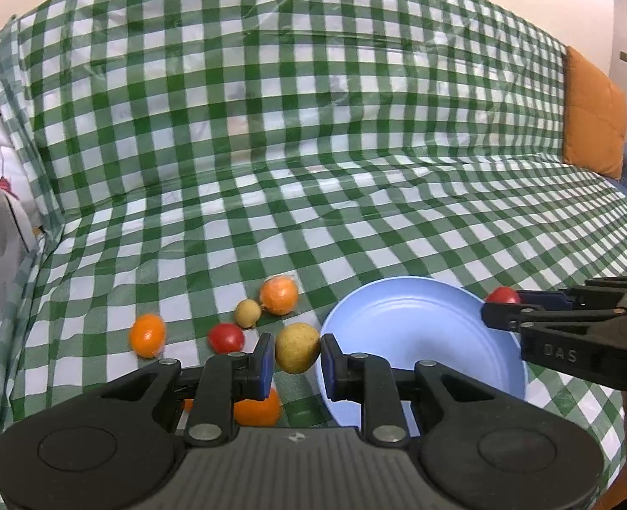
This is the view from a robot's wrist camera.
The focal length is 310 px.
Estimate how far from the lens the surface at x=327, y=140 is. Report lengths in centimetres. Roughly is fine. Number only.
55
Work out whether the surface at x=544, y=190 or the surface at x=188, y=109 is the more distant one.
surface at x=544, y=190
how far away is the surface at x=544, y=190 from the surface at x=188, y=109
Report lengths in centimetres. Roughly is fine. Number only.
77
What's the depth of the surface at x=112, y=94 in this frame? Report lengths in centimetres. Roughly is fine. Number only.
36
